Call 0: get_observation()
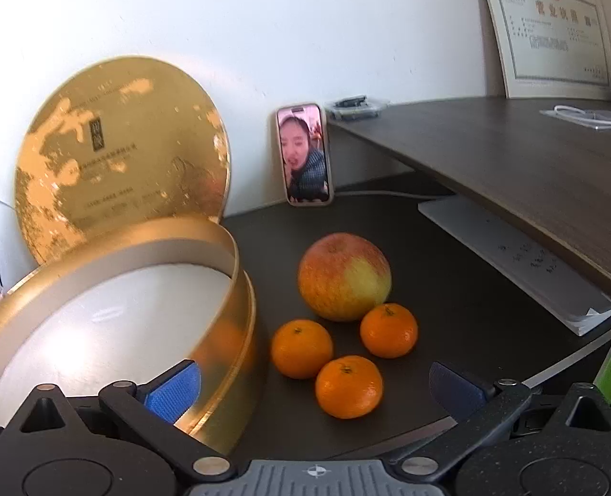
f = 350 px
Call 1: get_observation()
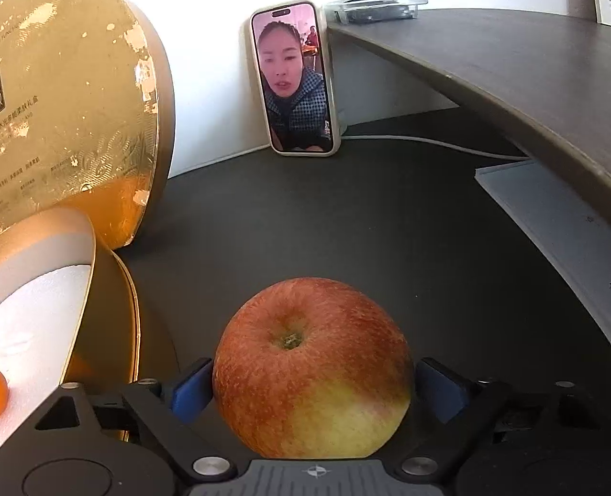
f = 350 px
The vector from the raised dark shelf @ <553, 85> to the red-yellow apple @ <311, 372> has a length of 12 cm.
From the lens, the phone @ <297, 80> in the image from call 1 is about 33 cm away.
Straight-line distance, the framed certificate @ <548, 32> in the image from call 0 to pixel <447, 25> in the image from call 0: 27 cm.
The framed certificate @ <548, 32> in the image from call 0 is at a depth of 53 cm.
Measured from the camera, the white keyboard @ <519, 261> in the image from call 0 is 34 cm away.
